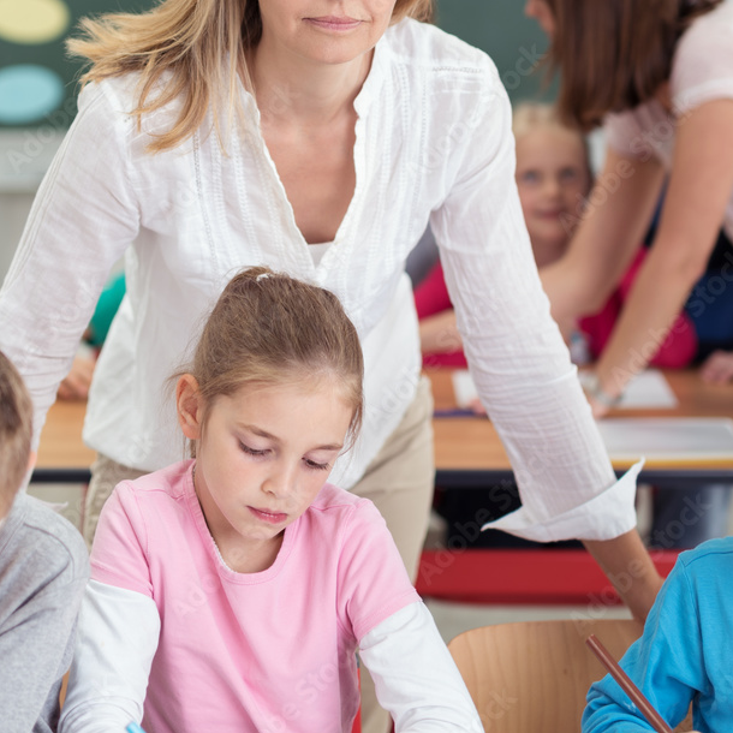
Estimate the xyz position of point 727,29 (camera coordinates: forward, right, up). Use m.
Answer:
(2.26, 0.62, 0.58)

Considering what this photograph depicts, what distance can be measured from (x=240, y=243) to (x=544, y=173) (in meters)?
1.69

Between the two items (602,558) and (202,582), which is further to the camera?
(602,558)

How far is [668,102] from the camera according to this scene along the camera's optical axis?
2.36 m

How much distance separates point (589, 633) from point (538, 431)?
251 mm

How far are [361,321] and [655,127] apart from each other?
1.10 meters

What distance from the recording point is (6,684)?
1.14m

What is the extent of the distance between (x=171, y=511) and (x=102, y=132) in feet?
1.36

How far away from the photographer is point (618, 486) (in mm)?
1588

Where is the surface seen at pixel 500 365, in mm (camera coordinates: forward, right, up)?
(1590, 163, 1)

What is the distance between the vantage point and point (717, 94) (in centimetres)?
222

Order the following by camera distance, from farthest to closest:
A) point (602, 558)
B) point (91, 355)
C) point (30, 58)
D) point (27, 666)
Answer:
point (30, 58) > point (91, 355) > point (602, 558) > point (27, 666)

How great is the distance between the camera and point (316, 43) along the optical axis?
4.58 feet

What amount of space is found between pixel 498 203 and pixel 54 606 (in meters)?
0.70

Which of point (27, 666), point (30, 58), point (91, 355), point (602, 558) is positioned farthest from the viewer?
point (30, 58)

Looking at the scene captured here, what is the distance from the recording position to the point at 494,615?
3308 mm

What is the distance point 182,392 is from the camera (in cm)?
137

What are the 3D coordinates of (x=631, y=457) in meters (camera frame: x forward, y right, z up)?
(2.26, 0.46, -0.16)

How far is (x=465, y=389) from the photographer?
2648mm

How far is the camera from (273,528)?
4.29 feet

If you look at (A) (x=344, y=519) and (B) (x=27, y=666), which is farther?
(A) (x=344, y=519)

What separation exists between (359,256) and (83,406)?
3.85 ft

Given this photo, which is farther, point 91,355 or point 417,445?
point 91,355
